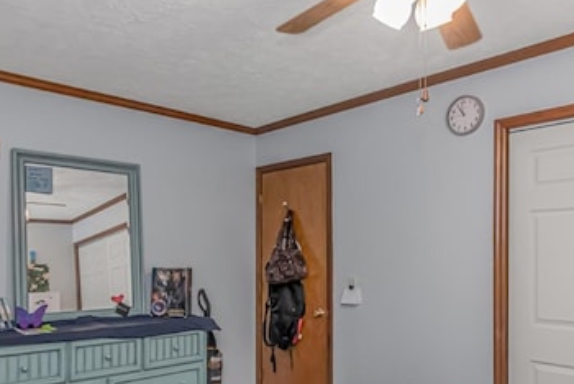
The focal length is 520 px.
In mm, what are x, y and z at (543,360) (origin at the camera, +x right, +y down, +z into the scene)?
(1311, 859, 2545)

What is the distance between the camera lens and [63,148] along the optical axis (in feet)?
10.9

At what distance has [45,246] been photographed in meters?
3.17

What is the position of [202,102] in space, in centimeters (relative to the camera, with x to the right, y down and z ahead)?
(-57, -59, 360)

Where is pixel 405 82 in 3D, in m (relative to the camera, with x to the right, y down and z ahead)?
(0.72, -0.65, 3.24)

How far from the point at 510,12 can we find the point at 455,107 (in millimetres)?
740

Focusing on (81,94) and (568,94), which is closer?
(568,94)

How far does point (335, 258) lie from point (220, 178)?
3.77 feet

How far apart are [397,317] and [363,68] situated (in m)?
1.51

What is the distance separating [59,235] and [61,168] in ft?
1.39

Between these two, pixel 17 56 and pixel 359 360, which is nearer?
pixel 17 56

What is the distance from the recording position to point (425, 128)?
3179 mm

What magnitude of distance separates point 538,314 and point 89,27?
260 cm

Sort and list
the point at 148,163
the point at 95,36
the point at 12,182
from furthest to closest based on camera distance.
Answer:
the point at 148,163, the point at 12,182, the point at 95,36

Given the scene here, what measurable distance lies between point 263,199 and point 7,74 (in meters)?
1.96

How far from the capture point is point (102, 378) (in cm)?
284

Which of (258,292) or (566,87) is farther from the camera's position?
(258,292)

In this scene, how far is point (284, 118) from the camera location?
4017 millimetres

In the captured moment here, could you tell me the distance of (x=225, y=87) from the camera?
10.8 ft

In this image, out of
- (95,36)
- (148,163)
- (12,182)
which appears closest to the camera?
(95,36)

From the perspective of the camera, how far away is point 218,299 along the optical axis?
3.96 metres

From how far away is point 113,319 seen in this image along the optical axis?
129 inches

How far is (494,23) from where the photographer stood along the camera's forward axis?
8.13 ft
